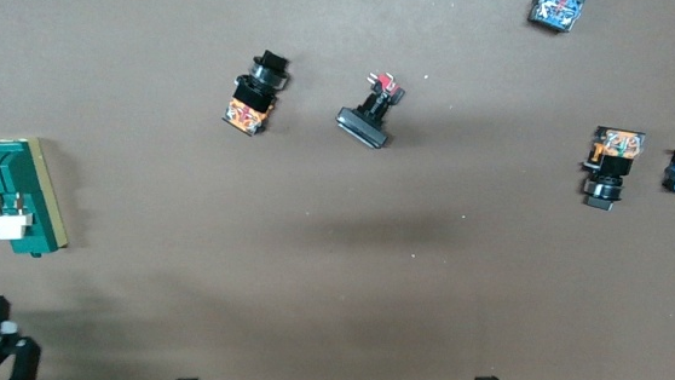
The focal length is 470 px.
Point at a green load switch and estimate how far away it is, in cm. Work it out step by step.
Pixel: (11, 170)
Edges: (0, 140), (34, 255)
Size in the image = √((34 - 0)² + (255 - 140)²) = 120 px
Real size ≈ 12.4 cm
Depth = focal length × real size / size in the image = 470 × 12.4 / 120 = 48.6 cm
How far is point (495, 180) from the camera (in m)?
0.47
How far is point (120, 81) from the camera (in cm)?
46.6
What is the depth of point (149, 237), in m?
0.52
